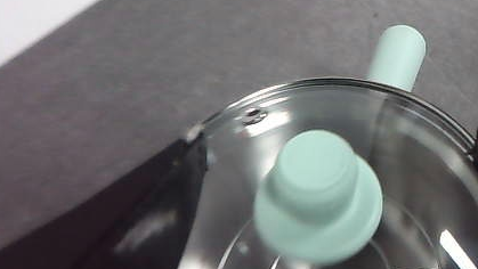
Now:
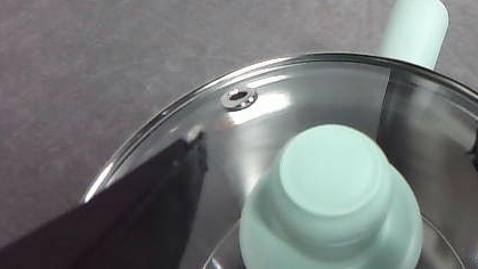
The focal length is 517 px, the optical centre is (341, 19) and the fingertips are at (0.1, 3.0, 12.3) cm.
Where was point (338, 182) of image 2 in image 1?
[319, 168]
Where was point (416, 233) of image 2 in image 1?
[378, 203]
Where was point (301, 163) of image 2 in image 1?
[294, 155]
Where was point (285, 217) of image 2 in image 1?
[283, 193]
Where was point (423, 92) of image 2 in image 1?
[400, 109]
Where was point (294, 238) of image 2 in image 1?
[290, 208]
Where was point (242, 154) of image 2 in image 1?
[257, 158]
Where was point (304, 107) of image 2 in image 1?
[304, 121]
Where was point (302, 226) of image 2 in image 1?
[294, 198]
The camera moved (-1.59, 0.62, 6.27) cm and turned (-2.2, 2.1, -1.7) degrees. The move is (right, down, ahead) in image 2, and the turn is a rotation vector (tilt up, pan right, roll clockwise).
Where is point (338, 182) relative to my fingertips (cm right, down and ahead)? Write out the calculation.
In image 1: (319, 168)
Lens distortion: small
Corrected for the turn = (319, 168) rotated by (2.2, -2.1, 1.7) degrees = (296, 146)
Disparity in x = 296 − 338 = -42 px
Pixels from centre = 296 − 341 = -45 px
Depth = (focal length × move right − pixels from centre × move ahead) / disparity = (517 × (-1.59) − (-45) × 6.27) / (-42) = (-822.03 − (-282.15)) / (-42) = -539.88 / (-42) = 12.9 cm
Right of the camera = (x − centre x) × depth / focal length = (338 − 341) × 12.9 / 517 = -0.1 cm
Down from the camera = (y − centre y) × depth / focal length = (182 − 19) × 12.9 / 517 = 4.1 cm
From the fingertips = (right, down, depth) − fingertips = (-0.1, 4.1, 12.9) − (0.1, 3.0, 12.3) = (-0.2, 1.1, 0.6) cm
Between the fingers? maybe
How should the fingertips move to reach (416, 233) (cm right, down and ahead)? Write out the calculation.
In image 1: (378, 203)
Lens distortion: small
Corrected for the turn = (378, 203) rotated by (2.2, -2.1, 1.7) degrees = (354, 181)
Disparity in x = 354 − 416 = -62 px
Pixels from centre = 354 − 341 = 13 px
Depth = (focal length × move right − pixels from centre × move ahead) / disparity = (517 × (-1.59) − 13 × 6.27) / (-62) = (-822.03 − 81.51) / (-62) = -903.54 / (-62) = 14.6 cm
Right of the camera = (x − centre x) × depth / focal length = (416 − 341) × 14.6 / 517 = 2.1 cm
Down from the camera = (y − centre y) × depth / focal length = (233 − 19) × 14.6 / 517 = 6.0 cm
From the fingertips = (right, down, depth) − fingertips = (2.1, 6.0, 14.6) − (0.1, 3.0, 12.3) = (2.0, 3.0, 2.3) cm
Between the fingers? no
